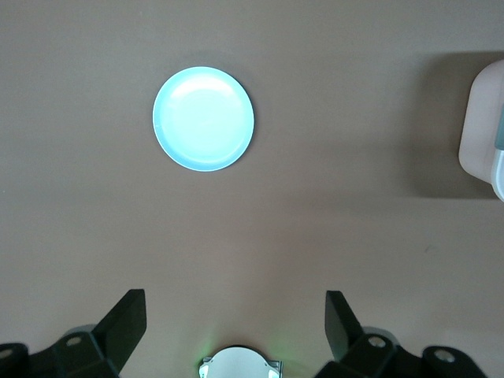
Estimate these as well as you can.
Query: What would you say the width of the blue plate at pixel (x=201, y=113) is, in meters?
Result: 0.182 meters.
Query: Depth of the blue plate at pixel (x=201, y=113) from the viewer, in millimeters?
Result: 557 millimeters.
